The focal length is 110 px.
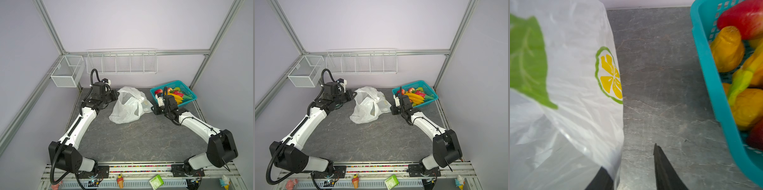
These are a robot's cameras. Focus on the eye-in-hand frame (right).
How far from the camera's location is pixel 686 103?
0.240 metres

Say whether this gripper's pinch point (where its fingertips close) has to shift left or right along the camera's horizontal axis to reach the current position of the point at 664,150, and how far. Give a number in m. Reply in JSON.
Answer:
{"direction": "right", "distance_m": 0.060}

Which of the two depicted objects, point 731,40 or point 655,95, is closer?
point 731,40

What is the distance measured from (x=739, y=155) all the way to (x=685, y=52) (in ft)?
0.760

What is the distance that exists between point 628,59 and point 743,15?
25.3 cm

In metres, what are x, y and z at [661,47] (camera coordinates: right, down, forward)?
(0.072, -0.129, 0.302)

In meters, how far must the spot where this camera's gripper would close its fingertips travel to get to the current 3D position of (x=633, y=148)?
0.165

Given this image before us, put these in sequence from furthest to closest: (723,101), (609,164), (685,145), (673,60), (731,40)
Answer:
(673,60)
(685,145)
(731,40)
(723,101)
(609,164)

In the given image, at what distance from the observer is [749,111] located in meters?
0.154

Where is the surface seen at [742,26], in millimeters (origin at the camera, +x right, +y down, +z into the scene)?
(180, -109, 177)

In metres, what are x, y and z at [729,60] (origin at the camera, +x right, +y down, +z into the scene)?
(0.172, -0.060, 0.194)

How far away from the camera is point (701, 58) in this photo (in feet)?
0.502

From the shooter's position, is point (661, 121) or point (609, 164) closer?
point (609, 164)

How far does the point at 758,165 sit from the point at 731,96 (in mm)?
72

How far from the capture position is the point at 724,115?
0.125m

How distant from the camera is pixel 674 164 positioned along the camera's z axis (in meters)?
0.215

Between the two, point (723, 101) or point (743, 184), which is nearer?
point (723, 101)

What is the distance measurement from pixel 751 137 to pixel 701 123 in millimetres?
74

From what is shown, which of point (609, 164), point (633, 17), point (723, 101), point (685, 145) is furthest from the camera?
point (633, 17)

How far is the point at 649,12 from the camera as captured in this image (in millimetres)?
356

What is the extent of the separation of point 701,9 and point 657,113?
0.209 m

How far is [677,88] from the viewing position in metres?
0.256

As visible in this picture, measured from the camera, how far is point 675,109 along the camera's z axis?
24.4cm

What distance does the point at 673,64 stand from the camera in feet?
0.906

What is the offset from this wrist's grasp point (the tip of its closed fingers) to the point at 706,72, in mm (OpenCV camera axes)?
(97, -77, 49)

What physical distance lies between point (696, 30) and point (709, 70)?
0.070m

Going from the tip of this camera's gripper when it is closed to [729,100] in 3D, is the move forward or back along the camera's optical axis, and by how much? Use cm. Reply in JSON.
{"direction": "forward", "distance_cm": 4.8}
